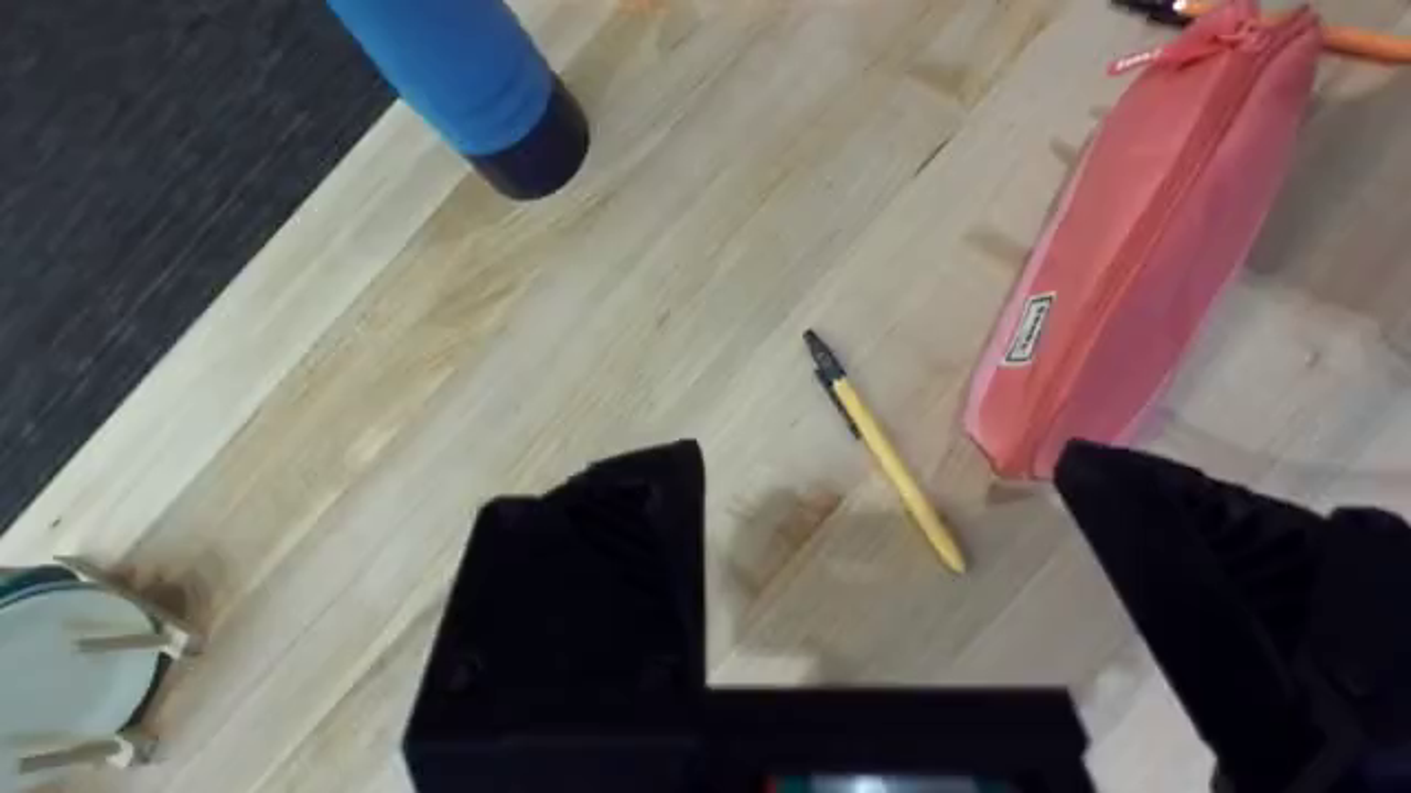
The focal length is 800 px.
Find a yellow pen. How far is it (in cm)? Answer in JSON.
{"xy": [830, 373], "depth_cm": 42.6}
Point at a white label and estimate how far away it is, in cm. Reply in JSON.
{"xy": [1037, 307], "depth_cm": 37.8}
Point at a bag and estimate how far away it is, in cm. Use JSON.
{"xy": [1138, 254], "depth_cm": 34.0}
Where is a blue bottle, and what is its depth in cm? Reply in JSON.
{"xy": [453, 51], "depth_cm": 38.5}
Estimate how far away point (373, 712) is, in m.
0.45
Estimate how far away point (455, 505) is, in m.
0.47
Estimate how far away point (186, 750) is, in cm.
47.8
